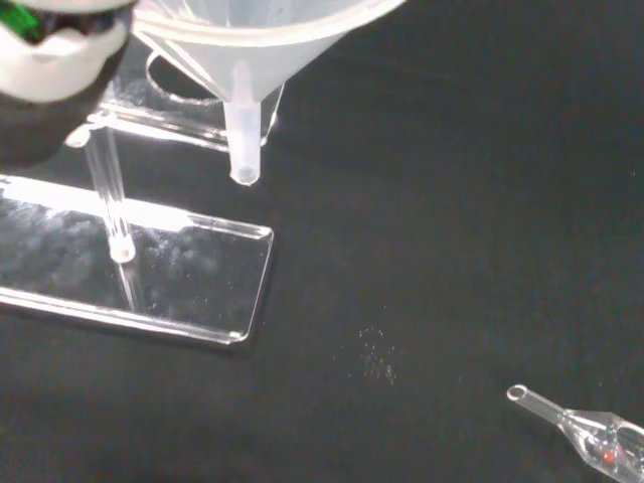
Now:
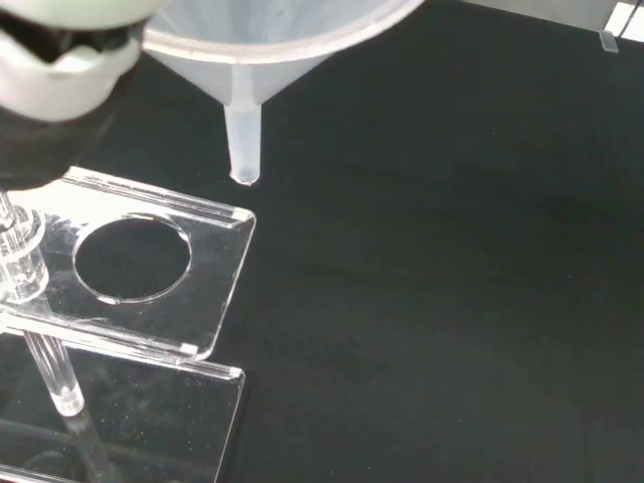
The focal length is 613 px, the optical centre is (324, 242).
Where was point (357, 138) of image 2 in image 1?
[366, 44]
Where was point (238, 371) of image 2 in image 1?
[268, 230]
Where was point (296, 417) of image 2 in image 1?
[319, 267]
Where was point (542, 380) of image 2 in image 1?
[535, 242]
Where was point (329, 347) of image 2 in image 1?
[346, 214]
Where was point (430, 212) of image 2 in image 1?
[434, 107]
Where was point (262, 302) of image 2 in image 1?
[285, 178]
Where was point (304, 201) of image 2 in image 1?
[319, 97]
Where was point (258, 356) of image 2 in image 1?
[284, 220]
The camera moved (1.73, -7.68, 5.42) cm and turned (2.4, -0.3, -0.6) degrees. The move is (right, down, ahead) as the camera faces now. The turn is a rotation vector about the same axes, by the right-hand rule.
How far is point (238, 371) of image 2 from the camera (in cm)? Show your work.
In image 1: (268, 230)
Lens distortion: small
With the camera's turn undone = (268, 230) rotated by (-2.4, 0.3, 0.6) degrees = (271, 255)
Disparity in y = 255 − 371 = -116 px
Pixels from centre = 255 − 242 = 13 px
Depth = (focal length × move down − pixels from centre × move ahead) / disparity = (613 × (-7.68) − 13 × 5.42) / (-116) = (-4707.84 − 70.46) / (-116) = -4778.3 / (-116) = 41.2 cm
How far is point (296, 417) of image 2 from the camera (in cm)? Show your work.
In image 1: (319, 267)
Lens distortion: small
With the camera's turn undone = (319, 267) rotated by (-2.4, 0.3, 0.6) degrees = (322, 293)
Disparity in y = 293 − 417 = -124 px
Pixels from centre = 293 − 242 = 51 px
Depth = (focal length × move down − pixels from centre × move ahead) / disparity = (613 × (-7.68) − 51 × 5.42) / (-124) = (-4707.84 − 276.42) / (-124) = -4984.26 / (-124) = 40.2 cm
